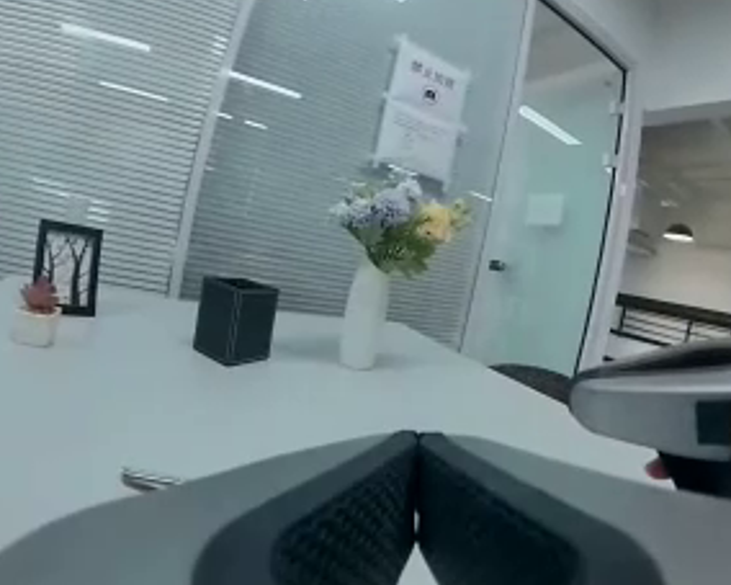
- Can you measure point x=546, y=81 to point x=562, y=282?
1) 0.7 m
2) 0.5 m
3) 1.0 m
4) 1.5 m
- 3
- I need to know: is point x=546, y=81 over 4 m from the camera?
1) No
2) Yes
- 1
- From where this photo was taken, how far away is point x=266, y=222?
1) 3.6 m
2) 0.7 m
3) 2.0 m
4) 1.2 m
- 4
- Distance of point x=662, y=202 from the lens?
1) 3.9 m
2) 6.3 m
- 1
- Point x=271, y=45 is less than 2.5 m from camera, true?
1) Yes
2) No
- 1
